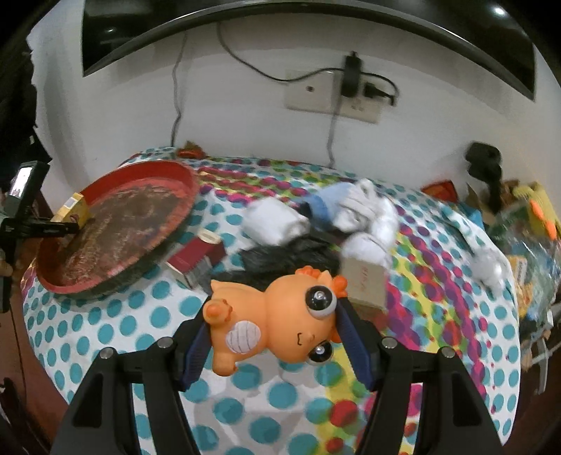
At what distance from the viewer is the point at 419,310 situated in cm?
19.1

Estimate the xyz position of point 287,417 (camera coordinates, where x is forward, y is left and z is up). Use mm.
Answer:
(127, -9, -138)

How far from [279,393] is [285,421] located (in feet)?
0.08

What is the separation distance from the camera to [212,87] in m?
0.34

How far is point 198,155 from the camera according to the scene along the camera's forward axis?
447 millimetres

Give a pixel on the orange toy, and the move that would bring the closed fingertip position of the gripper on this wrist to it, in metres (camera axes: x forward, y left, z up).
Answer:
(277,315), offset (-0.028, 0.001, 0.001)

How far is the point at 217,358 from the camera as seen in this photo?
0.09 meters

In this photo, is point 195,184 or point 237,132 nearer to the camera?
point 195,184

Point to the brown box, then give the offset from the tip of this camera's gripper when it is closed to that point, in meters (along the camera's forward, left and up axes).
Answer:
[365,284], offset (0.039, -0.074, 0.001)

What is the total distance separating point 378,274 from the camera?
0.18m

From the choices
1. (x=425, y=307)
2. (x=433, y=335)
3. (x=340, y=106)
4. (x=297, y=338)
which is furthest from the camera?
(x=340, y=106)

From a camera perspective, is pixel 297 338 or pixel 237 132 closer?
pixel 297 338

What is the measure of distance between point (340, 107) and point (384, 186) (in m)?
0.17

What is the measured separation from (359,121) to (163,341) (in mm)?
413

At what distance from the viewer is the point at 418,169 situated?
347mm

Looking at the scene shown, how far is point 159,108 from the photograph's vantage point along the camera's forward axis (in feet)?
1.29

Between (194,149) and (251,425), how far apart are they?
51.4 cm

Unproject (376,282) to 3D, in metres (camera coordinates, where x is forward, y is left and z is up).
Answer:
(0.169, -0.087, -0.035)

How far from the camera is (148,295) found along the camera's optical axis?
0.20m
